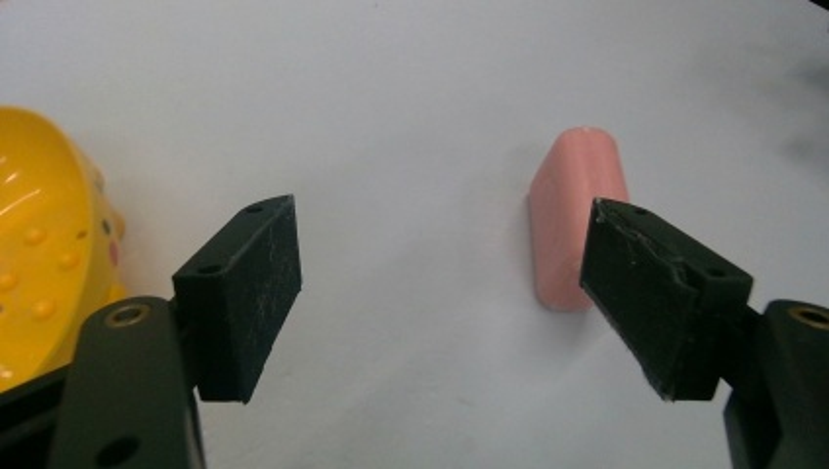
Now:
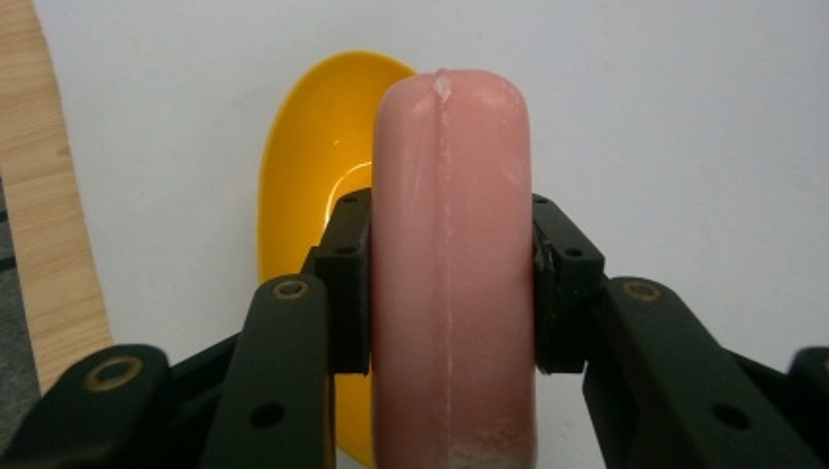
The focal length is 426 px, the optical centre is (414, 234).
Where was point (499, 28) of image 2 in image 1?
[198, 98]
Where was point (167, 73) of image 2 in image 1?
out of view
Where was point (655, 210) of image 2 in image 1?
[333, 202]
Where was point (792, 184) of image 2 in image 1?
[448, 164]
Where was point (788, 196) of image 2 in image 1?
[446, 173]
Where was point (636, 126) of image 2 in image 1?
[315, 146]
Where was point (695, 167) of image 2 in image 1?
[366, 165]
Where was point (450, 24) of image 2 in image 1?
[155, 102]
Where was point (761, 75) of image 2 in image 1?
[416, 97]
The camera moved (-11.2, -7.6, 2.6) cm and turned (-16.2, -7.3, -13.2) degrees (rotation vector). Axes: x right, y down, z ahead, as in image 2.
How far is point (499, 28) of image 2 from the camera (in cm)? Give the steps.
Match in image 1: (198, 98)
Lens distortion: small
With the camera's turn undone = (198, 98) rotated by (16.2, 7.3, 13.2) degrees = (288, -87)
Disparity in x = 288 − 499 = -211 px
Pixels from centre = 288 − 414 = -126 px
Depth = (focal length × move right − pixels from centre × move ahead) ÷ disparity = (426 × (-11.2) − (-126) × 2.6) ÷ (-211) = (-4771.2 − (-327.6)) ÷ (-211) = -4443.6 ÷ (-211) = 21.1 cm
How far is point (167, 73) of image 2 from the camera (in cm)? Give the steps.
Match in image 1: out of view, so can't triangulate
Depth ≈ 18.8 cm
